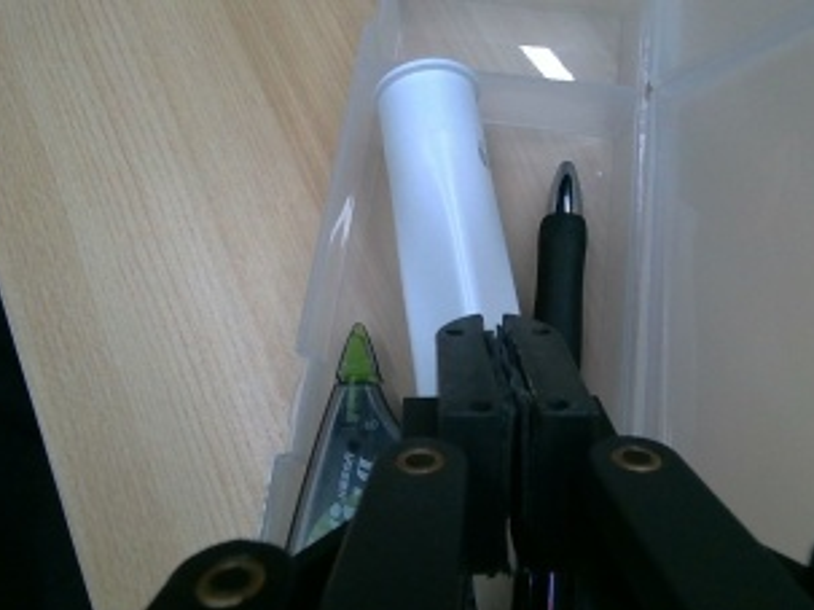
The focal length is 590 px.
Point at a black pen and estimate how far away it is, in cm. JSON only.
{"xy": [562, 262], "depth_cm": 13.9}
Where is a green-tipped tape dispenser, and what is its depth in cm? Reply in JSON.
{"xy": [347, 433], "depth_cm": 13.2}
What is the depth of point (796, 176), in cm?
15.5
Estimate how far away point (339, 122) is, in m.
0.16
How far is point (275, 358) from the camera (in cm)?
14.4
